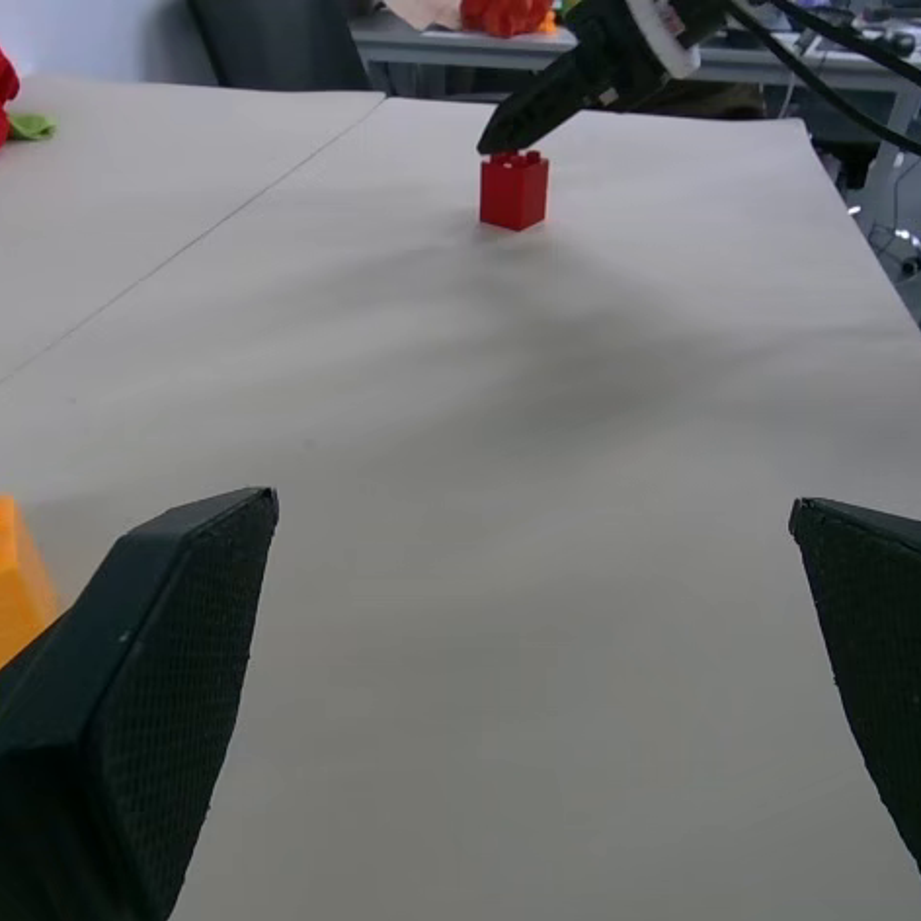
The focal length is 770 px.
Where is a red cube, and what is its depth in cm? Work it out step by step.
Position in the image: (514, 176)
Opposite edges: (515, 153), (515, 229)
Size in the image = 229 − 153 = 76 px
Real size ≈ 4.4 cm
Depth = focal length × real size ÷ size in the image = 770 × 4.4 ÷ 76 = 44.6 cm
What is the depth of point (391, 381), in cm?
33.3
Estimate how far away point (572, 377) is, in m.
0.338
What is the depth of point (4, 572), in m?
0.182
